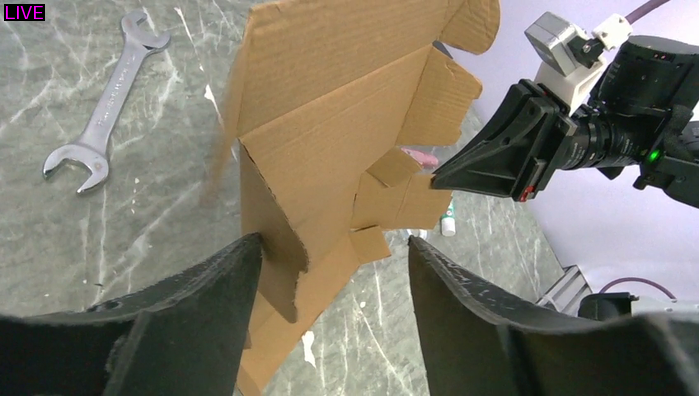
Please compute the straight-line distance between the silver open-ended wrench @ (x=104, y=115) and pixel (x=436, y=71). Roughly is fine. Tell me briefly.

About 29 centimeters apart.

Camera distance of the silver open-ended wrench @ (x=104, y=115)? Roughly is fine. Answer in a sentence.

It's about 32 centimeters away.

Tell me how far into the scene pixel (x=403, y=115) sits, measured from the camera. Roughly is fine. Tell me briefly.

25 centimeters, roughly.

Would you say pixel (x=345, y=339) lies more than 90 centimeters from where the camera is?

no

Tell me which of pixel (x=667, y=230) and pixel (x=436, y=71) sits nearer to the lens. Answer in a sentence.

Pixel (x=436, y=71) is the nearer one.

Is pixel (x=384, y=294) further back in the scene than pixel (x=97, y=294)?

yes

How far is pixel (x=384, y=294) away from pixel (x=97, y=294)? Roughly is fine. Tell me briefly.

roughly 29 centimeters

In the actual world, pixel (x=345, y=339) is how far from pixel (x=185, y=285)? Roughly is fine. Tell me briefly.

Straight line: 31 centimeters.

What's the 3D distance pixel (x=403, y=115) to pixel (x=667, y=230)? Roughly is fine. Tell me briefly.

About 68 centimeters, straight-line.

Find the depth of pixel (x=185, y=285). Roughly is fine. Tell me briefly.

Roughly 9 centimeters.

